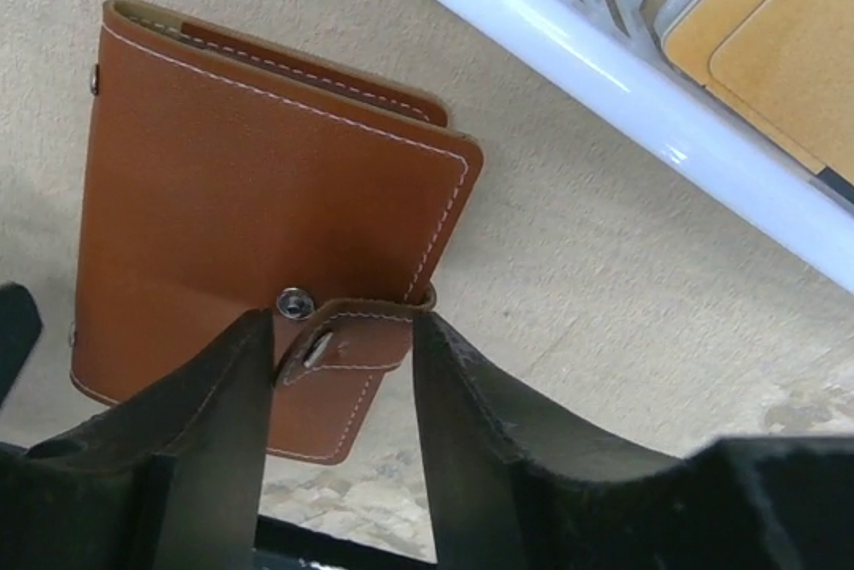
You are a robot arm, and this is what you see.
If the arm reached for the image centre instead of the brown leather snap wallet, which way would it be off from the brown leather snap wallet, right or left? right
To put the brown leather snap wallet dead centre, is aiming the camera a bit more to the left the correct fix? yes
